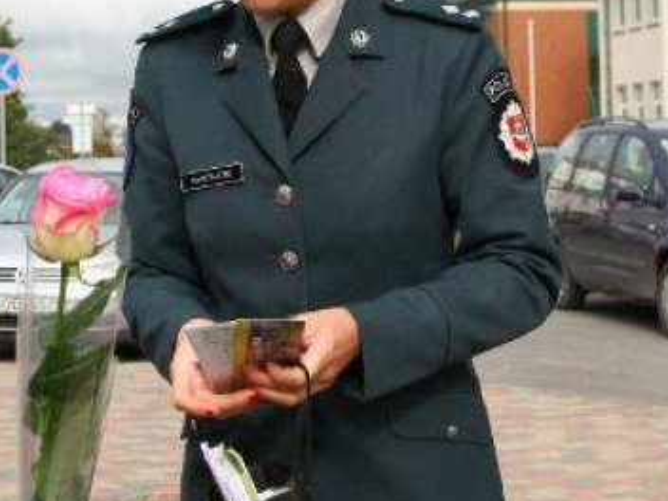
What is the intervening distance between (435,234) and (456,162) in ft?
0.37

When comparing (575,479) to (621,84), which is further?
(621,84)

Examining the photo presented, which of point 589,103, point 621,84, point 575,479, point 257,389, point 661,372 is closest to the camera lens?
point 257,389

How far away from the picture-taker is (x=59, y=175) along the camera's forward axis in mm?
2645

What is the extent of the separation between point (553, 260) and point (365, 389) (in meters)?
0.40

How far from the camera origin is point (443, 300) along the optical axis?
2.81m

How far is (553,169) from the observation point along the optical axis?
1858 centimetres

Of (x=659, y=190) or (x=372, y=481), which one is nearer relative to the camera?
(x=372, y=481)

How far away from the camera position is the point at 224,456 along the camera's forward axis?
8.91 feet

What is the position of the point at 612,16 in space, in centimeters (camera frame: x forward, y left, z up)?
(5941, -845, 712)

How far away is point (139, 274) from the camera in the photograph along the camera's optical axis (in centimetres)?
304

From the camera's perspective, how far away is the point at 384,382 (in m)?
2.75

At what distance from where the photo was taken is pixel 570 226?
17.2 metres

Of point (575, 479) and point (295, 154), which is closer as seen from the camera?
point (295, 154)

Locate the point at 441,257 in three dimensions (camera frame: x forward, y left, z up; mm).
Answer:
(2945, -160, -10)

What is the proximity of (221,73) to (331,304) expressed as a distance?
412 millimetres

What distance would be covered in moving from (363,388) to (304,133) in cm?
41

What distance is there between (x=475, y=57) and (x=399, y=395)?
0.53 m

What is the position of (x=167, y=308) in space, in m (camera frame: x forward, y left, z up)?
(2.91, 0.24, -0.08)

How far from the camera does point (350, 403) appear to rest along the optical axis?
2872 mm

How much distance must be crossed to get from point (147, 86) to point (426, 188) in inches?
20.5

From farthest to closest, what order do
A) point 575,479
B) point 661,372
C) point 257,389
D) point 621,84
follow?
point 621,84 → point 661,372 → point 575,479 → point 257,389

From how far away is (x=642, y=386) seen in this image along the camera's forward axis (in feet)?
40.3
